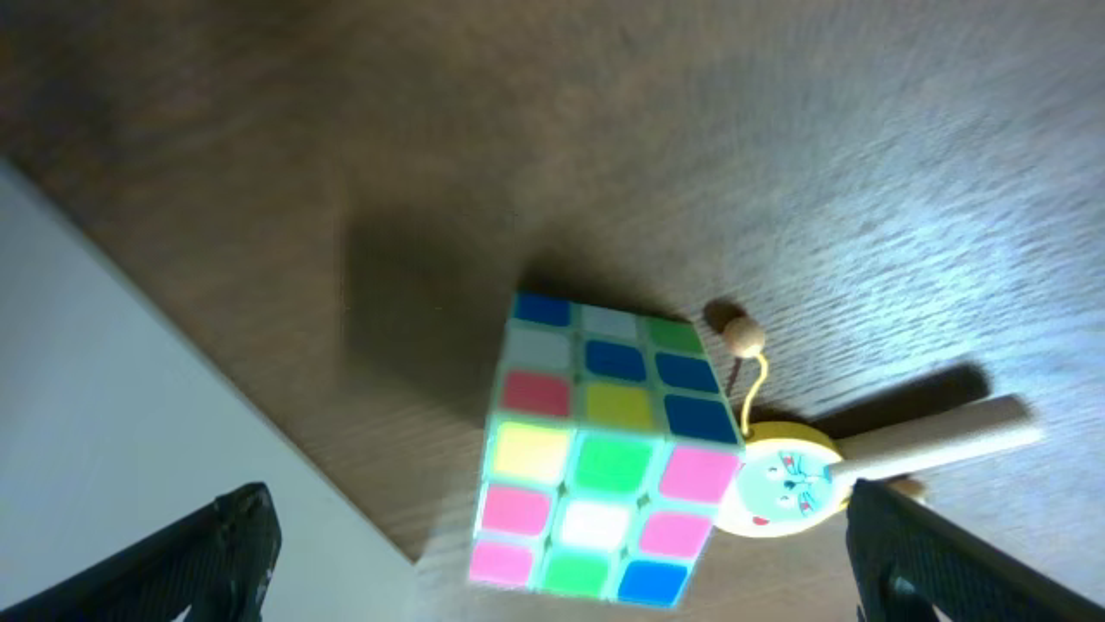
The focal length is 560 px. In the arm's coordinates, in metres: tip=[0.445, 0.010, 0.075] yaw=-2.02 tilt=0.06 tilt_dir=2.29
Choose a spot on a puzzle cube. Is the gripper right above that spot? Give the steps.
Puzzle cube: at (612, 450)
Spot straight below the gripper: (550, 401)
Gap right in the picture ≈ 0.014 m
Gap up in the picture ≈ -0.008 m
Picture right, in the arm's axes = (cos(yaw), sin(yaw)) = (cos(-2.02), sin(-2.02)) = (-0.434, -0.901)
Picture up, in the arm's axes = (-sin(yaw), cos(yaw)) = (0.901, -0.434)
Move = gap right × picture right + gap up × picture up = 0.014 × (-0.434, -0.901) + (-0.008) × (0.901, -0.434) = (-0.013, -0.009) m
Target = tip + move = (0.445, 0.010) + (-0.013, -0.009) = (0.432, 0.001) m
Distance to move = √((-0.013)² + (-0.009)²) = 0.016 m
Lined up (within 0.02 m)? 0.016 < 0.02, so yes
